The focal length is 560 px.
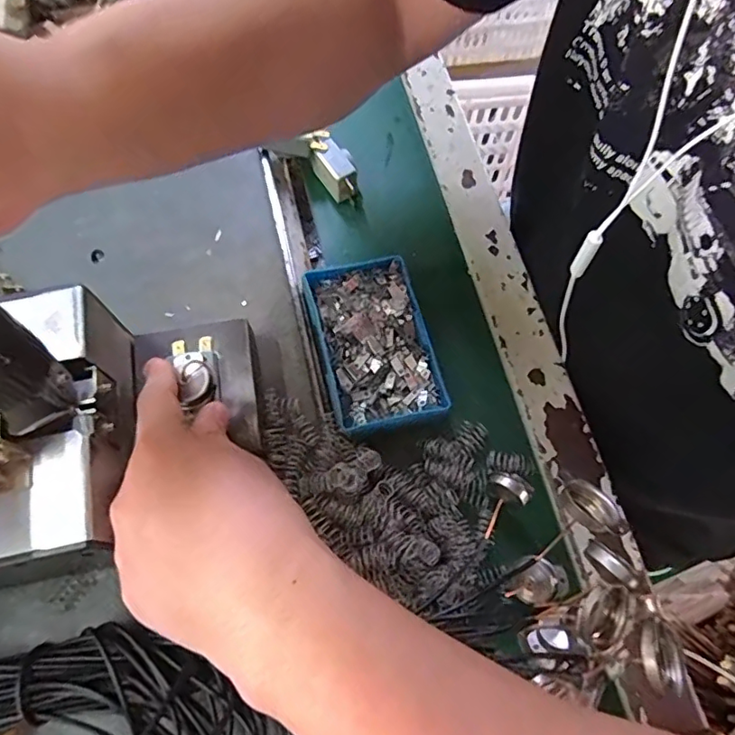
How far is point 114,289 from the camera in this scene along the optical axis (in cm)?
35.6

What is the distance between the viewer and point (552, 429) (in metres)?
0.364

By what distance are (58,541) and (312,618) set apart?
121mm

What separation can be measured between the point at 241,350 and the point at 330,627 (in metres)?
0.180

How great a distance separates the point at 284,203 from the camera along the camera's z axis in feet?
1.379

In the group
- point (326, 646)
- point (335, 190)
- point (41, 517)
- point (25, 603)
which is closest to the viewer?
point (326, 646)

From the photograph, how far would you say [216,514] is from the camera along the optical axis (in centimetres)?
20.5

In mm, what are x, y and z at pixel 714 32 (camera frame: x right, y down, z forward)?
(137, -132, 222)

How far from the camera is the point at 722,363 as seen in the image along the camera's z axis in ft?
0.855

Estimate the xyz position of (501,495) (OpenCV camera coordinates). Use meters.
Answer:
(0.078, 0.075, 0.330)

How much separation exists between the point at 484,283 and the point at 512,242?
0.135ft

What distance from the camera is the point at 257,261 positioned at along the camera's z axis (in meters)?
0.374

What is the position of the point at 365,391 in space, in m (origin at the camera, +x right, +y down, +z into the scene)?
(-0.001, 0.015, 0.360)

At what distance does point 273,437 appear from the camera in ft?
1.049

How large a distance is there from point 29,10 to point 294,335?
0.311 m

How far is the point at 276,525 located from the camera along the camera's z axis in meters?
0.206

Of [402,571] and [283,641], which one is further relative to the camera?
[402,571]

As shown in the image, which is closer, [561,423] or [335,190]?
[561,423]

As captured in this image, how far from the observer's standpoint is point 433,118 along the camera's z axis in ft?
1.494

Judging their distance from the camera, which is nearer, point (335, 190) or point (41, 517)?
point (41, 517)

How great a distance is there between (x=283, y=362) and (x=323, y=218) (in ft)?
0.449

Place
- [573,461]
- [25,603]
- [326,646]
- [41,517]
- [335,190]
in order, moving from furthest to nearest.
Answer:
[335,190], [573,461], [25,603], [41,517], [326,646]
